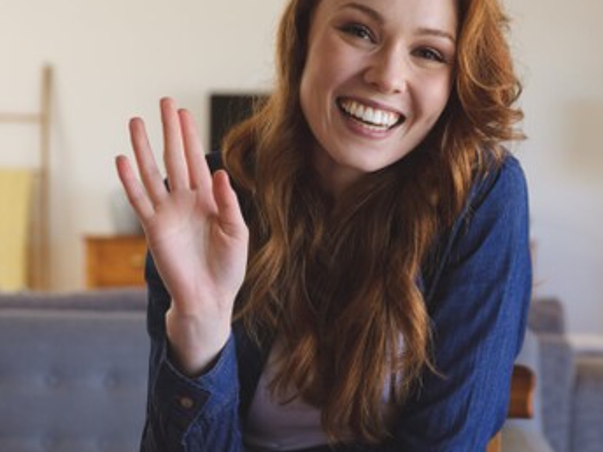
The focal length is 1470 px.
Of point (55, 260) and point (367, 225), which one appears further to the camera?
point (55, 260)

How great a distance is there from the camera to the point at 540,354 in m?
3.30

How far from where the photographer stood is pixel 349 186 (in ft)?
4.81

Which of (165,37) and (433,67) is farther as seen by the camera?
(165,37)

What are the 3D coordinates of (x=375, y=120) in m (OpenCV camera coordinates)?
(0.07, -0.10, 1.38)

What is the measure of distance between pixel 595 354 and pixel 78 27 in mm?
4862

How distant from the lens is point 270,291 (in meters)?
1.39

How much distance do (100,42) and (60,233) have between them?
1.11 metres

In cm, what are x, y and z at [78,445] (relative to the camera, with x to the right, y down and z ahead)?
(-44, 43, 290)

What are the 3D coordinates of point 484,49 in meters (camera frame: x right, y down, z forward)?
(0.18, -0.17, 1.42)

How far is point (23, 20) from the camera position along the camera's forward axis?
27.5 feet

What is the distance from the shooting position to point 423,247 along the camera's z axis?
1.40 meters

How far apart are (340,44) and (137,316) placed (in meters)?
1.67

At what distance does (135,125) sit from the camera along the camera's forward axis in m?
1.15

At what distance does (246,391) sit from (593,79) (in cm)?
696

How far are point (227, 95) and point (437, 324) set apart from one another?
6818 millimetres

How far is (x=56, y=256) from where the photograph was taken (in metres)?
8.45

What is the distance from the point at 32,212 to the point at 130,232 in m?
0.69

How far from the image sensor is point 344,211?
4.71 ft

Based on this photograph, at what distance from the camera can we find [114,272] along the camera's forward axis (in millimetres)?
7987
